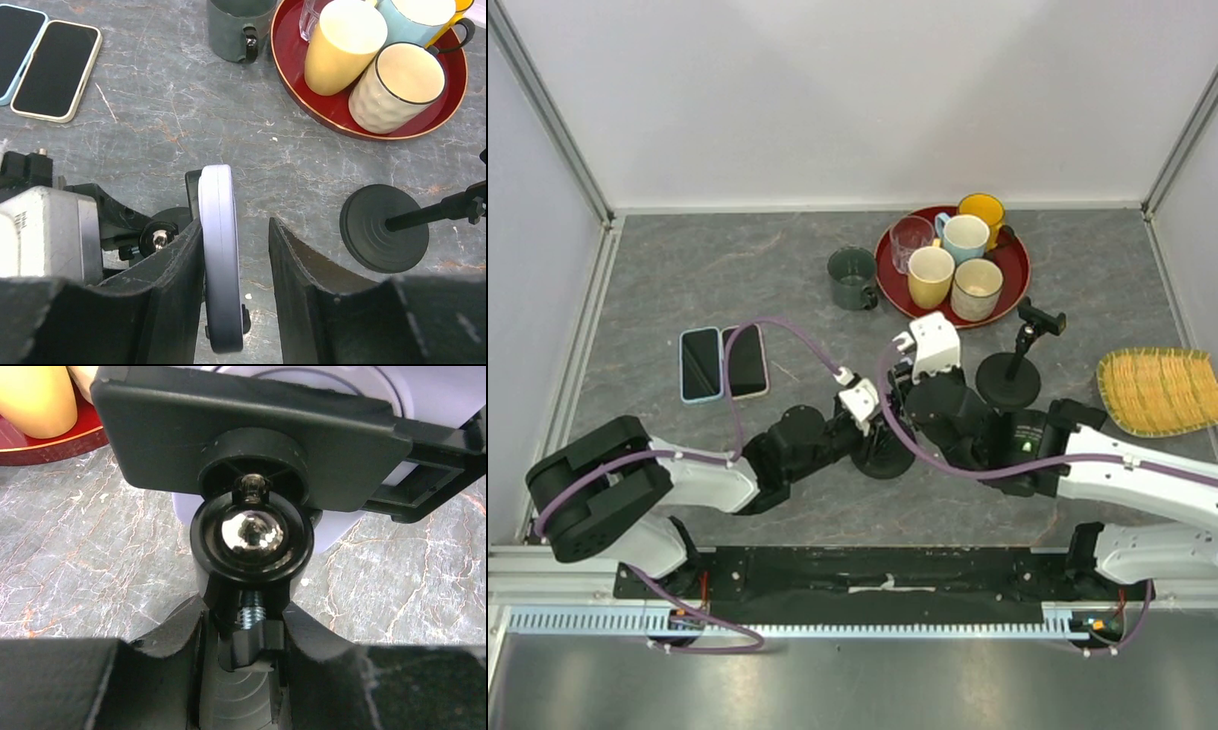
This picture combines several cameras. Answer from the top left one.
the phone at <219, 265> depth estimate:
11.7 cm
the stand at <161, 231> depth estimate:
21.7 cm
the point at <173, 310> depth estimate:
7.6 cm
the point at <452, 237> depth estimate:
38.4 cm
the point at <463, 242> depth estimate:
38.3 cm
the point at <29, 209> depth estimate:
9.8 cm
